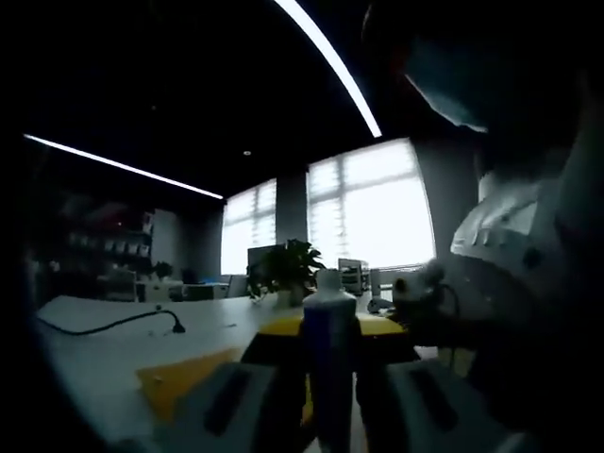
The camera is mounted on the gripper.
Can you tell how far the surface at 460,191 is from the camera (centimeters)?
213.4 centimeters.

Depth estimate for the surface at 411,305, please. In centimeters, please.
25.4 centimeters.

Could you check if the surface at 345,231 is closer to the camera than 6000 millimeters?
Yes.

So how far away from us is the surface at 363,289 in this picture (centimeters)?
137.5 centimeters.

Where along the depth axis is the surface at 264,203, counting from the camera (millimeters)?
3903 millimeters.

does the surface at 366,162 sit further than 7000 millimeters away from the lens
No.

